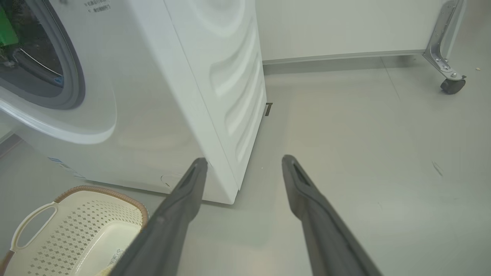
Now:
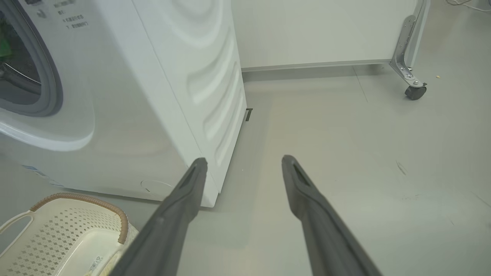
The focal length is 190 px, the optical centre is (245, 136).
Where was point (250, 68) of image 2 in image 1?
[270, 60]
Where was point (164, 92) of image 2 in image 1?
[187, 83]
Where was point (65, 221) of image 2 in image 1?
[87, 213]
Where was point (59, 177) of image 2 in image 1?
[82, 169]
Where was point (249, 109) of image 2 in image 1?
[269, 104]
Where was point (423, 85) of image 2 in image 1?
[462, 78]
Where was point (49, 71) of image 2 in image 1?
[71, 62]
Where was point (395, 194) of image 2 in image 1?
[431, 197]
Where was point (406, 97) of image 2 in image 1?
[442, 91]
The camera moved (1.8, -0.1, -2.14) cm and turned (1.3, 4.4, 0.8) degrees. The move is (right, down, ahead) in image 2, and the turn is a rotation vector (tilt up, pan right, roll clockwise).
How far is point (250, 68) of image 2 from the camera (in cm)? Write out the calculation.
In image 1: (270, 60)
Lens distortion: small
Without the rotation = (270, 60) rotated by (-1.3, -4.4, -0.8) degrees = (254, 65)
Parallax in x = 254 - 250 = 4 px, too small to triangulate
Estimated depth ≈ 88.5 cm
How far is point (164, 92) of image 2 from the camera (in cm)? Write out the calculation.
In image 1: (187, 83)
Lens distortion: small
Without the rotation = (187, 83) rotated by (-1.3, -4.4, -0.8) degrees = (170, 87)
Parallax in x = 170 - 164 = 6 px, too small to triangulate
Estimated depth ≈ 27.4 cm
